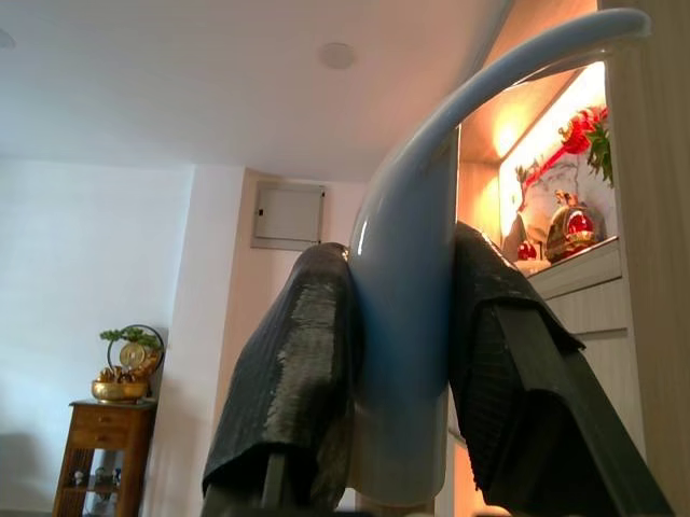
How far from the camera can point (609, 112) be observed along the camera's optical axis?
827mm

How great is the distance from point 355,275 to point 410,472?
0.141ft

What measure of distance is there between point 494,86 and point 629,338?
79.0cm

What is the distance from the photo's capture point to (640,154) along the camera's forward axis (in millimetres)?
790

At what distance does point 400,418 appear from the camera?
0.084 meters

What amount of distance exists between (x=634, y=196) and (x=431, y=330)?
866mm

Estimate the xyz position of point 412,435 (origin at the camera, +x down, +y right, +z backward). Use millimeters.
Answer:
(36, 14, -86)

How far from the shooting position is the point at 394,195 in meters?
0.075

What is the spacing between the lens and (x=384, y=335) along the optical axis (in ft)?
0.260

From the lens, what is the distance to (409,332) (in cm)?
7.9

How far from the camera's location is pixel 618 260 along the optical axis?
790 mm

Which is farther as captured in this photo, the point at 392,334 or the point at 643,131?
the point at 643,131

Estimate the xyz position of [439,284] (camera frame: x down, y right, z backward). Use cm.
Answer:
(0.6, 1.7, -7.9)

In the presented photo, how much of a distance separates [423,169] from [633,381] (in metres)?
0.780

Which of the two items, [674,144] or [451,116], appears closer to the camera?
[451,116]

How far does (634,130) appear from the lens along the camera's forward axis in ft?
2.624

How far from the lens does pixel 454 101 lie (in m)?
0.070

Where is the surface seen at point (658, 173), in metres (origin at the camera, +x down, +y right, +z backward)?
(-0.142, 0.570, -0.783)

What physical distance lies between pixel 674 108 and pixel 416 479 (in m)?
0.987

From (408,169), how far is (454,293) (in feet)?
0.083
